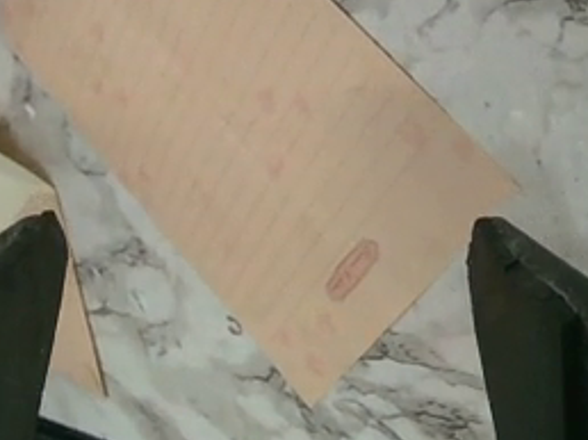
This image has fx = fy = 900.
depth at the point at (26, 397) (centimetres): 13.3
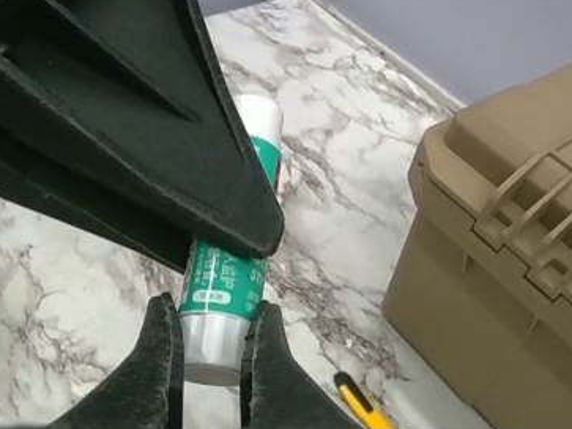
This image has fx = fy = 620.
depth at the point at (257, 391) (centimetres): 9.1
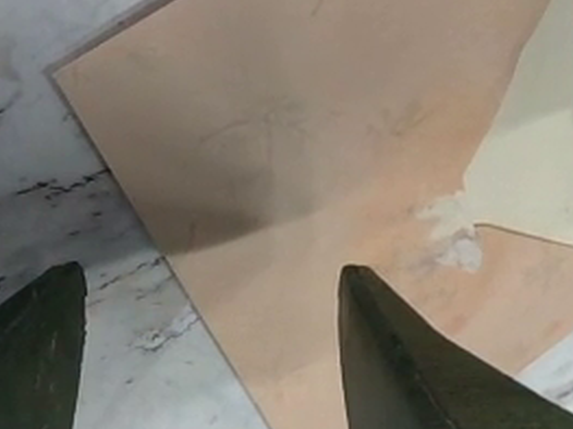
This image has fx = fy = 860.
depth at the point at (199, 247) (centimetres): 16.2
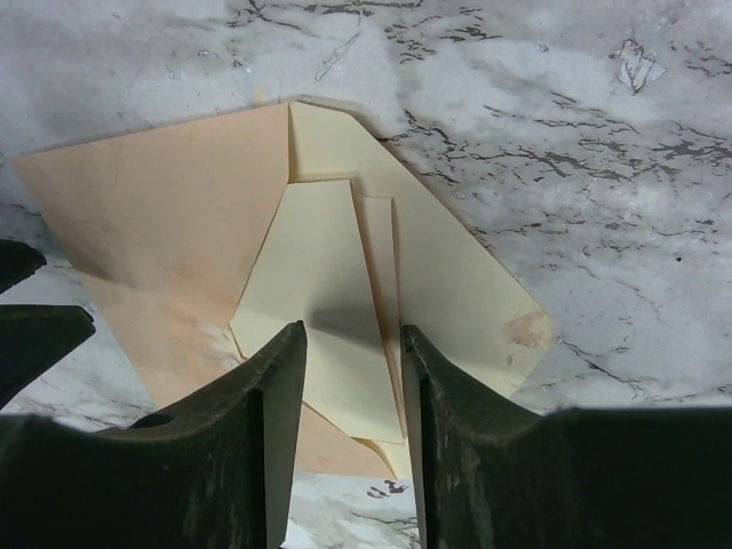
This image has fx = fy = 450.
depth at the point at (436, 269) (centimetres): 13.9
